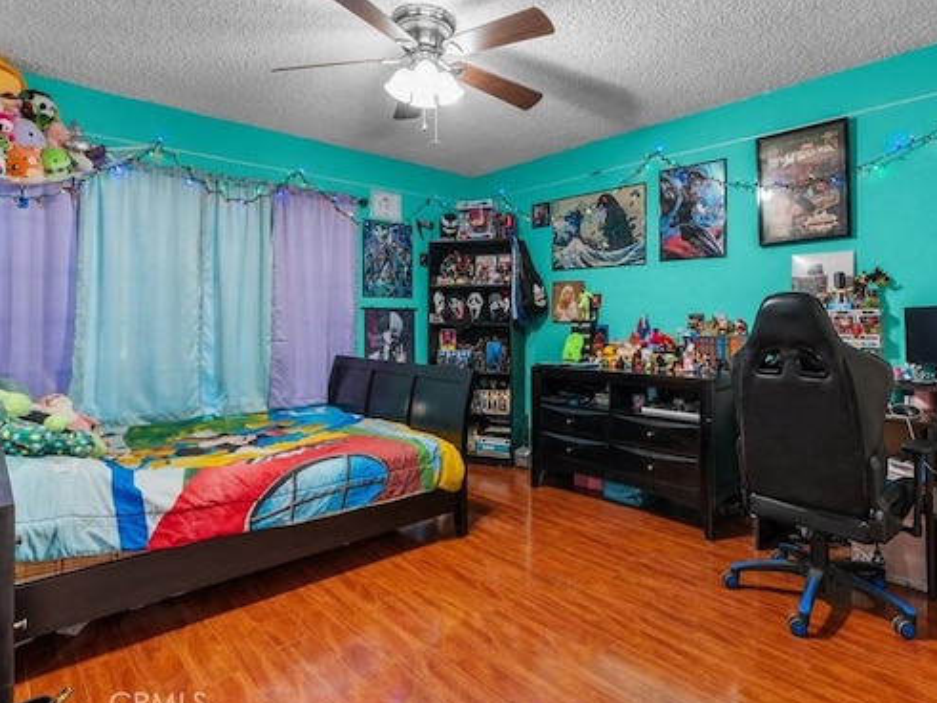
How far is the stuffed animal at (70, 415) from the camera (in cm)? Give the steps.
Endpoints: (39, 409), (97, 421)
Physical span ≈ 28.7 cm
Span in the image = √((97 - 39)² + (421 - 409)²) = 59 px
Focal length ≈ 560 px
Distance = focal length · physical span / span in the image = 560 · 28.7 / 59 = 272.4 cm
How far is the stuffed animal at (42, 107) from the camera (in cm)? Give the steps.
Endpoints: (21, 92), (59, 120)
Physical span ≈ 26.2 cm
Span in the image = √((59 - 21)² + (120 - 92)²) = 47 px
Distance = focal length · physical span / span in the image = 560 · 26.2 / 47 = 312.2 cm
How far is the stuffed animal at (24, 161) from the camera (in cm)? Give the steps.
Endpoints: (5, 162), (42, 162)
Physical span ≈ 20.1 cm
Span in the image = 42 - 5 = 37 px
Distance = focal length · physical span / span in the image = 560 · 20.1 / 37 = 304.2 cm
